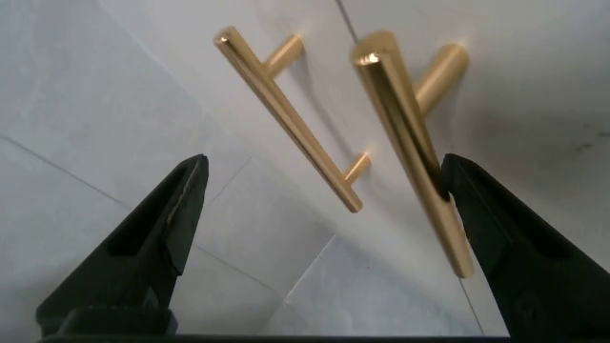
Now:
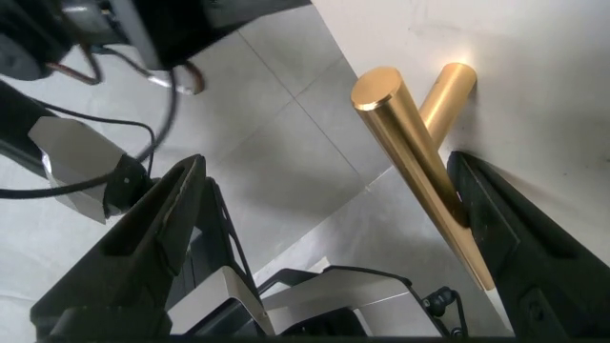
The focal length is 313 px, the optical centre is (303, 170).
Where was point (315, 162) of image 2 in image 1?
[193, 314]
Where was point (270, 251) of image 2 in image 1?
out of view
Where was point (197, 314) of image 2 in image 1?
out of view
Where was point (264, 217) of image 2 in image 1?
out of view
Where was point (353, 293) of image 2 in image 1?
out of view
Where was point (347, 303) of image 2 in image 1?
out of view
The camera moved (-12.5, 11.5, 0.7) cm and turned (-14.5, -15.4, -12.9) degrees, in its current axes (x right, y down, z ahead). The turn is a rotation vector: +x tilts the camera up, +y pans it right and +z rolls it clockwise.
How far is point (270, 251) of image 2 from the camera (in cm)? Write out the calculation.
Same point in image 1: out of view, so can't triangulate
Estimated depth ≈ 98.7 cm
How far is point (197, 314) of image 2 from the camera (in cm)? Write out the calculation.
Same point in image 1: out of view, so can't triangulate
Estimated depth ≈ 36.8 cm
